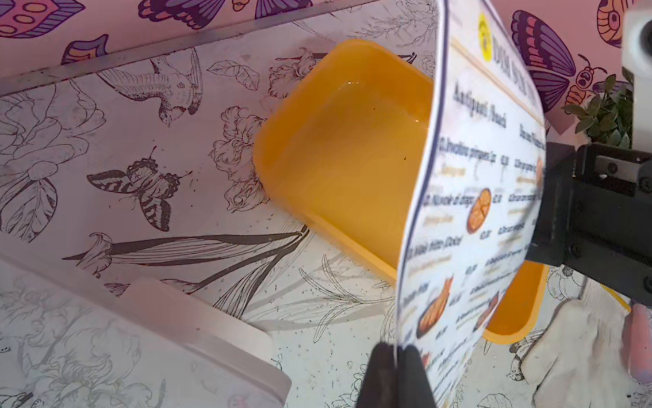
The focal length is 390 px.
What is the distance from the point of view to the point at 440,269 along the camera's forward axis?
10.3cm

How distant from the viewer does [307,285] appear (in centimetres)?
44.9

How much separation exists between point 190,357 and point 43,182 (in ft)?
1.06

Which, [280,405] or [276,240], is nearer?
[280,405]

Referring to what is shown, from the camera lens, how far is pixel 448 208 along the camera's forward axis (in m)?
0.10

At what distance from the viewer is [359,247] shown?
15.64 inches

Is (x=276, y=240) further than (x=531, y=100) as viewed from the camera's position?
Yes

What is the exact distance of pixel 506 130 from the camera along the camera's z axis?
109 millimetres

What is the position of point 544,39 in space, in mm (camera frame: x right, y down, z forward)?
(382, -268, 596)

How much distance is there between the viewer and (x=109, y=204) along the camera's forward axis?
44.8cm

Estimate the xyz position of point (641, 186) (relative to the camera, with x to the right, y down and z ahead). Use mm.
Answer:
(141, -6, 152)

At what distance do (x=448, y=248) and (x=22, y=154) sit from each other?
487 millimetres

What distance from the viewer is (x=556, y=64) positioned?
1.959 feet

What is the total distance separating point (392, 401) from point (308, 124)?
1.482 feet

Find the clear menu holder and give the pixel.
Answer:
(134, 366)

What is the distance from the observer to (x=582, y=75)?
56.6 centimetres

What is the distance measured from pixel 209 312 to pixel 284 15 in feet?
1.36
